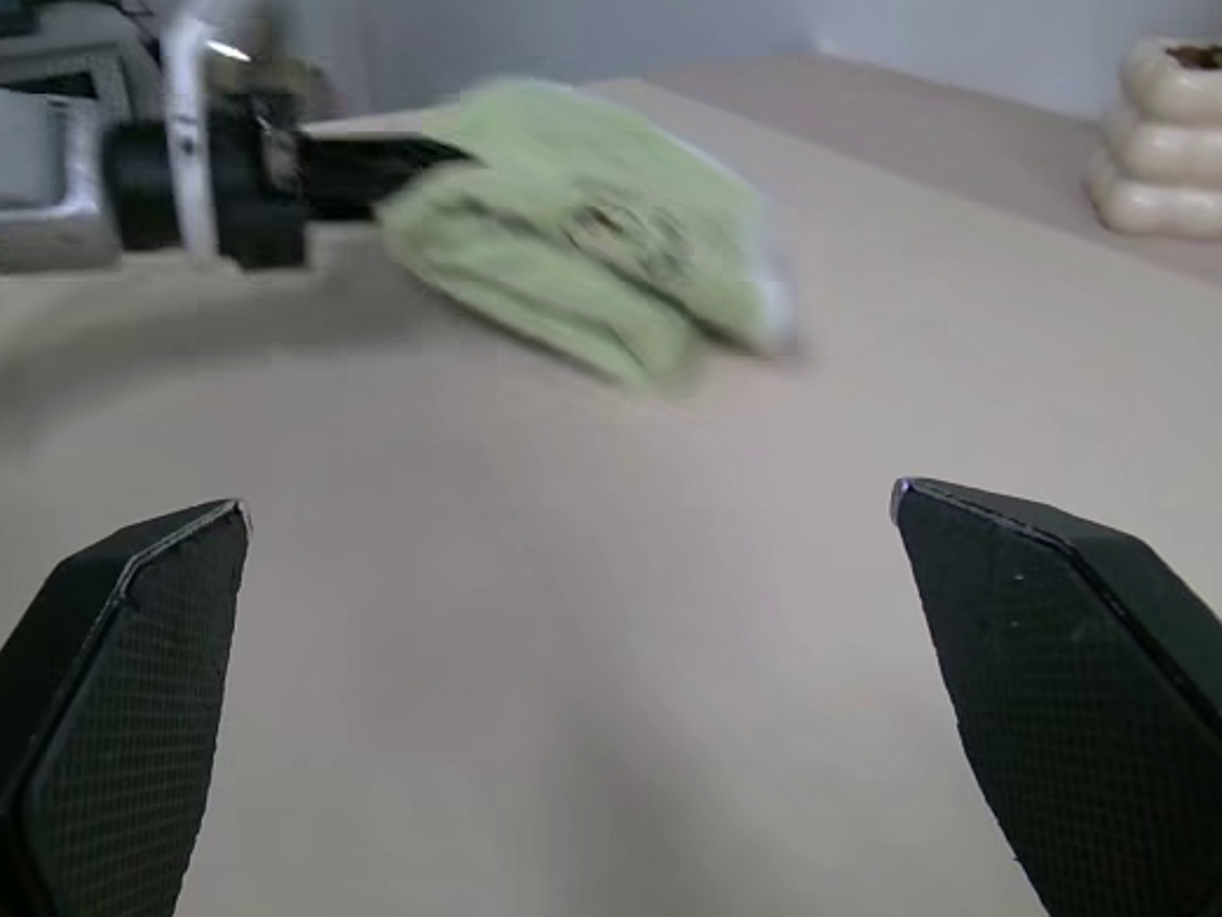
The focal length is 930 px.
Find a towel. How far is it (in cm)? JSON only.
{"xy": [594, 235], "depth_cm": 35.3}
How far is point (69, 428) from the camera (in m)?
0.35
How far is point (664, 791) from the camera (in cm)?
20.1
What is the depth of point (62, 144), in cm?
31.7
